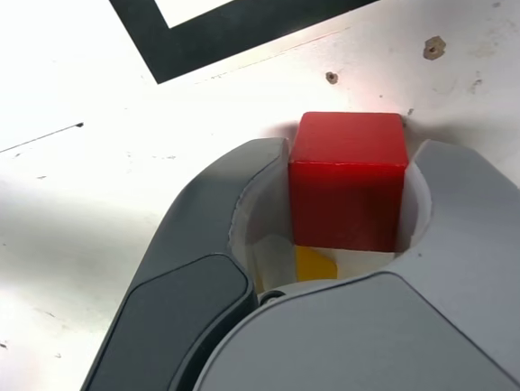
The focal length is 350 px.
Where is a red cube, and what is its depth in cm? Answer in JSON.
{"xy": [349, 161], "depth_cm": 11.5}
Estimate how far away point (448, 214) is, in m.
0.076
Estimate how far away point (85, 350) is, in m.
0.322
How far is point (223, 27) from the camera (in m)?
0.136
